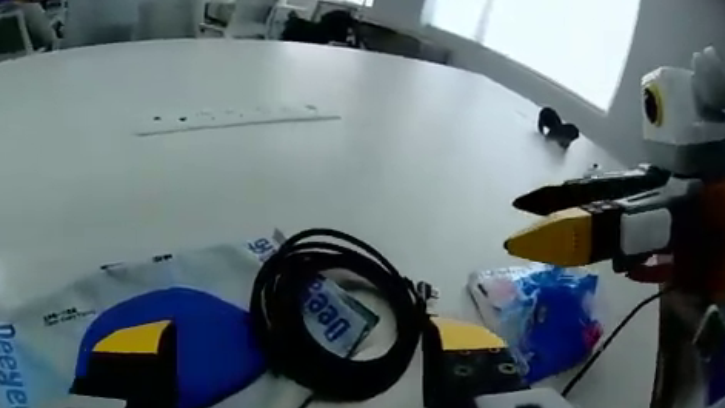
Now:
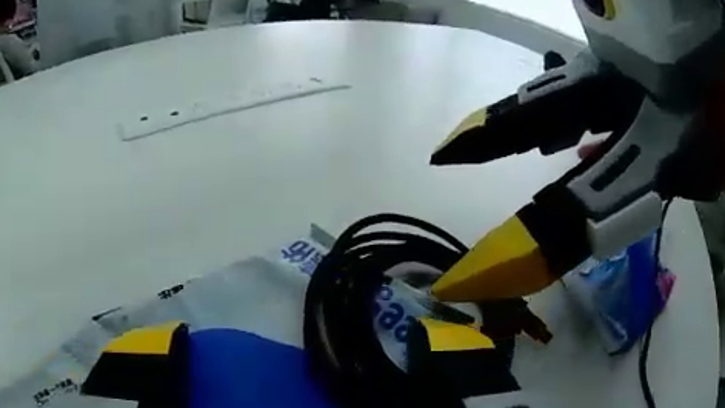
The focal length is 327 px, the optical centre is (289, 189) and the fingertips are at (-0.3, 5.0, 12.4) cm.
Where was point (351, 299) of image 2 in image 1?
[281, 287]
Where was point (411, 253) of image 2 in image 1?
[345, 262]
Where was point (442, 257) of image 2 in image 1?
[371, 270]
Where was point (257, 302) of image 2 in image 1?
[224, 276]
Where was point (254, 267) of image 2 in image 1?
[227, 252]
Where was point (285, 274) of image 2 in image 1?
[248, 261]
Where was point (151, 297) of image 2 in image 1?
[147, 259]
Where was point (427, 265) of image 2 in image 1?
[355, 273]
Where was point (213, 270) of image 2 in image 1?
[196, 248]
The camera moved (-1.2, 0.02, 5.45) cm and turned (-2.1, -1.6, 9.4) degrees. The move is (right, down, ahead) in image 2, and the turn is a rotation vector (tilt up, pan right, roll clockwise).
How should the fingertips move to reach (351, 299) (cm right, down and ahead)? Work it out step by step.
Same point in image 1: (281, 287)
Lens distortion: too large to triangulate
Depth by eye ≈ 12.7 cm
Right of the camera ≈ 2.5 cm
Down from the camera ≈ 4.5 cm
Offset = (right, down, depth) − fingertips = (2.5, 4.5, 12.7) − (-0.3, 5.0, 12.4) = (2.8, -0.5, 0.3) cm
Between the fingers? maybe
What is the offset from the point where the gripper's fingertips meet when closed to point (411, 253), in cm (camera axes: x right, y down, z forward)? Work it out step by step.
Same point in image 1: (345, 262)
Lens distortion: too large to triangulate
Depth by eye ≈ 15.5 cm
Right of the camera ≈ 6.2 cm
Down from the camera ≈ 3.2 cm
Offset = (right, down, depth) − fingertips = (6.2, 3.2, 15.5) − (-0.3, 5.0, 12.4) = (6.5, -1.8, 3.1) cm
Between the fingers? no
